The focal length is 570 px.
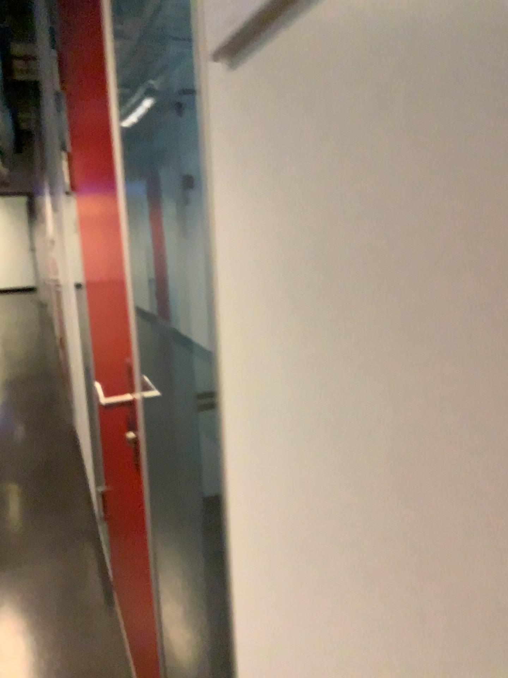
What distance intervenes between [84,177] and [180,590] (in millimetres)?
811

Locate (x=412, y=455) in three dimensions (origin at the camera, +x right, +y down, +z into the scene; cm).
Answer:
(7, 6, 26)

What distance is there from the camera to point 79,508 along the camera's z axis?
2877mm

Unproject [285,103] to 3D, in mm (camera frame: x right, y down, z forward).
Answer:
(20, -142, 354)

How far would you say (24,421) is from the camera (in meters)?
4.09

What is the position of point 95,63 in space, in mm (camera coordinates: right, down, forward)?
(-277, -471, 1003)

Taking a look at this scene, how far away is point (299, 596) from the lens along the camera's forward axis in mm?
399

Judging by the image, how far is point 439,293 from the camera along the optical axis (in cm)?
23

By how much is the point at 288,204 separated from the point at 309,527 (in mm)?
213

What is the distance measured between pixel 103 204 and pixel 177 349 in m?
0.36

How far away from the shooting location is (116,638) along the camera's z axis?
6.32ft

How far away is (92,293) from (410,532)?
3.70 feet

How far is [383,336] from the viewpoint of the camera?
0.27 meters

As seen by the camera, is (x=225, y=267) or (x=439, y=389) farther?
(x=225, y=267)

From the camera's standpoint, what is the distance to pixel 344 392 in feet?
1.04

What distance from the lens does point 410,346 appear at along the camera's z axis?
250 mm

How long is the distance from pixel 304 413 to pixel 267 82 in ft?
0.71

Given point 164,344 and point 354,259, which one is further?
point 164,344

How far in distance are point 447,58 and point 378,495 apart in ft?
0.66

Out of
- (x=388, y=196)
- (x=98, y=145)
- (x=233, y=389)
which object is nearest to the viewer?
(x=388, y=196)

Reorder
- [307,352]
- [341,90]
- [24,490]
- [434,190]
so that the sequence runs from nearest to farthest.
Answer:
1. [434,190]
2. [341,90]
3. [307,352]
4. [24,490]

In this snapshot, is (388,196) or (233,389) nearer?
(388,196)

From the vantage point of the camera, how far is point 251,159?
1.36 feet
